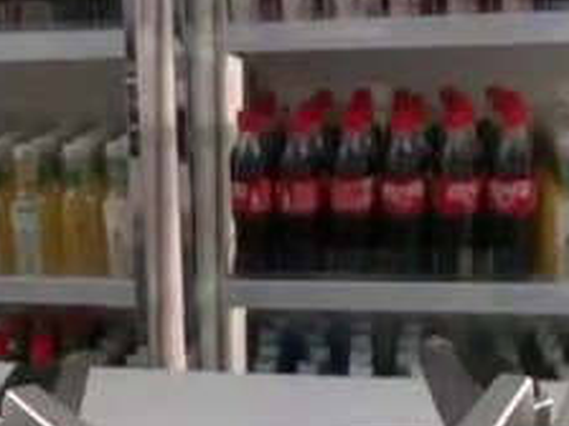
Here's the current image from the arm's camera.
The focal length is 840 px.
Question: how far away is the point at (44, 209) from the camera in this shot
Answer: about 1.24 m

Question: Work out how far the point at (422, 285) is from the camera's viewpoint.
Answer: about 1.15 m

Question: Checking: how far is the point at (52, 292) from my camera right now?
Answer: about 1.23 m

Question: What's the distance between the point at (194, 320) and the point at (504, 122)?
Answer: about 0.50 m

